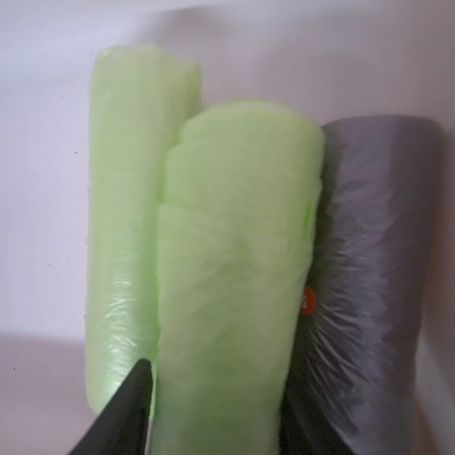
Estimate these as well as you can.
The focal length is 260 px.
### left or right to line up w/ the green roll near column 144, row 84?
(1) right (2) left
(2)

### What vertical offset, in the gripper frame, lies between the green roll near column 144, row 84 and the gripper's approach axis?
(1) 9.0 cm down (2) 9.0 cm up
(2)

### how far forward along the tool axis is the green roll near column 144, row 84 relative to the finger tips
(1) 3.8 cm (2) 2.7 cm (3) 5.4 cm
(1)

